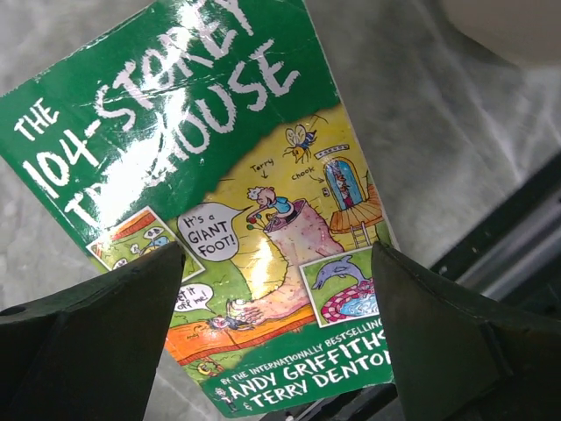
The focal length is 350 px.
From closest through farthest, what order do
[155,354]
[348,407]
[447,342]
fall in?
1. [447,342]
2. [155,354]
3. [348,407]

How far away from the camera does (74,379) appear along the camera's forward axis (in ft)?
0.249

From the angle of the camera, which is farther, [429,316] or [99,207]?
[99,207]

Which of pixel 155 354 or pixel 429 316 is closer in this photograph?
pixel 429 316

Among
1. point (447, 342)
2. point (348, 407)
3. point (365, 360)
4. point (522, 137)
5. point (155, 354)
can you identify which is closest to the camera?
point (447, 342)

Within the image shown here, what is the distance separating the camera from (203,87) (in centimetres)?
11.6

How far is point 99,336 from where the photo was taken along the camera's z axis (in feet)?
0.279

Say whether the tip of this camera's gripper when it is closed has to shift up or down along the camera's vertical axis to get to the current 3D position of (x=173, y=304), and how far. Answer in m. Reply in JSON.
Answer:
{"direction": "down", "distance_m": 0.020}

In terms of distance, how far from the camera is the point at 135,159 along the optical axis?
0.128 meters

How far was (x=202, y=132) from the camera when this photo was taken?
122mm

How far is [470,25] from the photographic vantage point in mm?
124

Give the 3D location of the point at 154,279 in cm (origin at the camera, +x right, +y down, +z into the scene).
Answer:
(-4.6, 2.4, 11.8)

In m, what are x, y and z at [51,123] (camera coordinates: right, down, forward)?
(-0.086, -0.031, 0.124)

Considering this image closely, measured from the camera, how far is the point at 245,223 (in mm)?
137

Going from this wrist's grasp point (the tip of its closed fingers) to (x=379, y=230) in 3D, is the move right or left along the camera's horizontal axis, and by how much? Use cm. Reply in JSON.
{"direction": "right", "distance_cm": 4.2}

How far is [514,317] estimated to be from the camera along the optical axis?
0.070 m

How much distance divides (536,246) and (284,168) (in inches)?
5.31

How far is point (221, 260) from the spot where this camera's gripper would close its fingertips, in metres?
0.023

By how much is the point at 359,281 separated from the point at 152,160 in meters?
0.097

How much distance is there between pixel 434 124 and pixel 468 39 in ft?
0.108

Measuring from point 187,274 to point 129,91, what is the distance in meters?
0.077

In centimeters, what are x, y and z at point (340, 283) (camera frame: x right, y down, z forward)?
(2.3, 3.2, 14.9)

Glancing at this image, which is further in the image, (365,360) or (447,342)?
(365,360)

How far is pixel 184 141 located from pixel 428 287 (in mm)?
93

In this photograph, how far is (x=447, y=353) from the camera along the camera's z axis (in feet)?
0.249

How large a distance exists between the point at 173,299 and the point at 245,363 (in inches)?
2.42

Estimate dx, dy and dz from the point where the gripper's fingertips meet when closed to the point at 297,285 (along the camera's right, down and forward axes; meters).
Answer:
(0.010, 0.015, 0.001)
